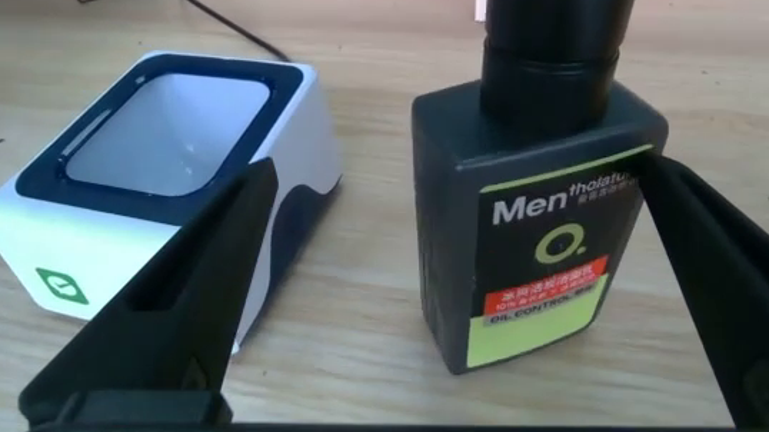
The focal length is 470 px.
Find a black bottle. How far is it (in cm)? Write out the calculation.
Pixel: (532, 135)
Edge pixels: (414, 138), (628, 167)
Apparent size = √((628 − 414)² + (167 − 138)²) = 216 px
True size ≈ 5.4 cm
Distance = focal length × true size / apparent size = 470 × 5.4 / 216 = 11.8 cm
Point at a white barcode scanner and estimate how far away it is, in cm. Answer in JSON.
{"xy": [202, 113], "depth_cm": 21.4}
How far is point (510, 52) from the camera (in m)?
0.10
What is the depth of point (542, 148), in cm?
10.5
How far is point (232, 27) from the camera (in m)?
0.39
